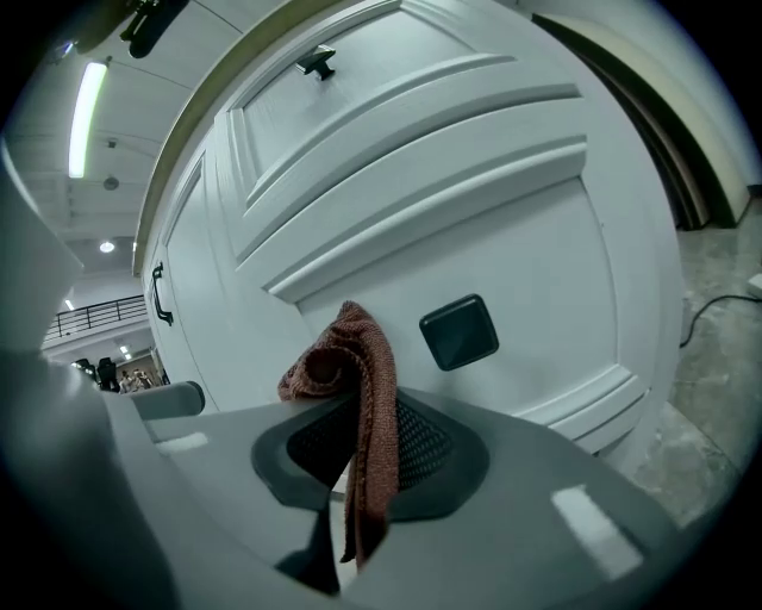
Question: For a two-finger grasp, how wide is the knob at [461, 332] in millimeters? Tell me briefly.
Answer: Around 32mm across.

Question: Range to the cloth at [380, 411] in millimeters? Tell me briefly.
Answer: Its depth is about 83mm.

